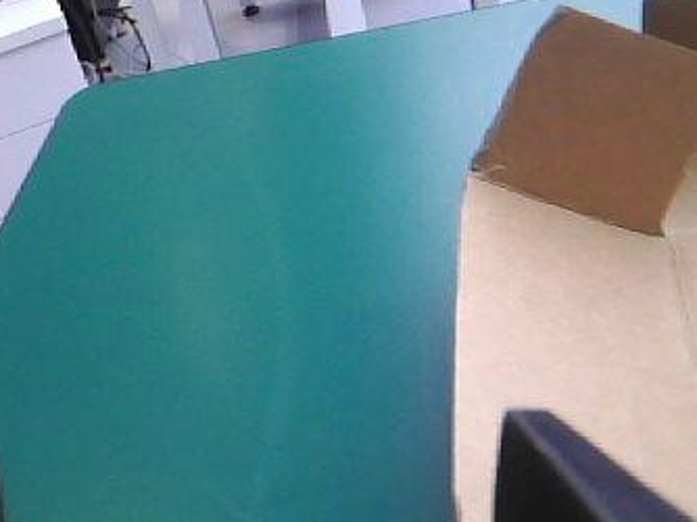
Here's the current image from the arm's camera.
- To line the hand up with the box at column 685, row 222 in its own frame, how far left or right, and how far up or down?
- 0.213m right / 0.100m down
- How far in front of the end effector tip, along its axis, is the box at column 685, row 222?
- 0.353m
